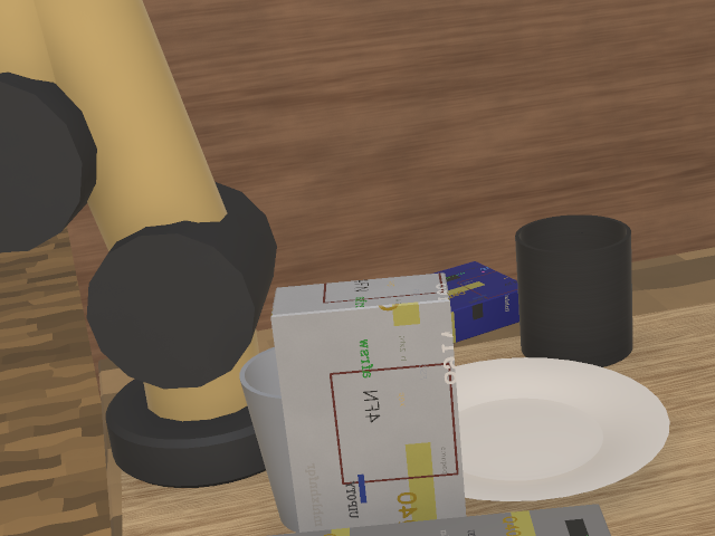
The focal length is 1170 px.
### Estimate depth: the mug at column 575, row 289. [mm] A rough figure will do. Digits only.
825

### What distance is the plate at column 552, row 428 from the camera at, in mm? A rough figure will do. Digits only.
764

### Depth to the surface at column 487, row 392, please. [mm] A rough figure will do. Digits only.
813

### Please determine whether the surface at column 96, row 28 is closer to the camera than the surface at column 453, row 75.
Yes.

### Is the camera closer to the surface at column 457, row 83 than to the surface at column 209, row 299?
No.

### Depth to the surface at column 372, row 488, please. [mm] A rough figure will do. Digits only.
595

